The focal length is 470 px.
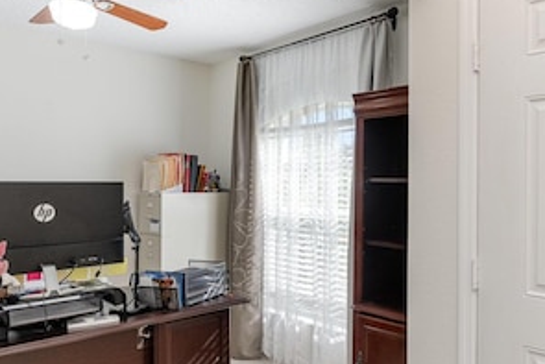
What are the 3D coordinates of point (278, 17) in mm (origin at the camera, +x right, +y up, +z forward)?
(73, 1150, 3318)

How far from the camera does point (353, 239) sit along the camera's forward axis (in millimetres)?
2699

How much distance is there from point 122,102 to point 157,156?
582 mm

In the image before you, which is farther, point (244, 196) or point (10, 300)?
point (244, 196)

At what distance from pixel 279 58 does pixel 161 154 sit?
137 centimetres

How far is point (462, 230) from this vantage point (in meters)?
1.54

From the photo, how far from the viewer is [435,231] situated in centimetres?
165

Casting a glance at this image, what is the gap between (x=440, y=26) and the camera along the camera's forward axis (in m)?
1.63

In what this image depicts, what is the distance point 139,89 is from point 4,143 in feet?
3.58

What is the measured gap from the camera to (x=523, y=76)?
1.38 meters

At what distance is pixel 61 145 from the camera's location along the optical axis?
13.4ft

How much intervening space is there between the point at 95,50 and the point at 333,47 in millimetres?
2038

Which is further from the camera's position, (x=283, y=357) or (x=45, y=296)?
(x=283, y=357)

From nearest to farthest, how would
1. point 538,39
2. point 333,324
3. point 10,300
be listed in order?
point 538,39
point 10,300
point 333,324

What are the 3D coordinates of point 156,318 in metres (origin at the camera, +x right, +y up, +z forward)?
(-0.52, -0.64, 2.38)

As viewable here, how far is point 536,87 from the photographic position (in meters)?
1.34

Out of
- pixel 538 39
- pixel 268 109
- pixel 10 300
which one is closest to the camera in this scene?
pixel 538 39

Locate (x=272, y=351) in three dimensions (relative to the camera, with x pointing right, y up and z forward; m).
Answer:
(0.04, -1.34, 3.83)

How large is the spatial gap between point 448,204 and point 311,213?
1927mm

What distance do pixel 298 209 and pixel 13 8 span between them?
2342 millimetres

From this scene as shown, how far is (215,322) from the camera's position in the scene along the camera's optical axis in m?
2.56

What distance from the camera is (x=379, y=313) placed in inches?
95.4

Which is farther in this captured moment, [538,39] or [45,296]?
[45,296]
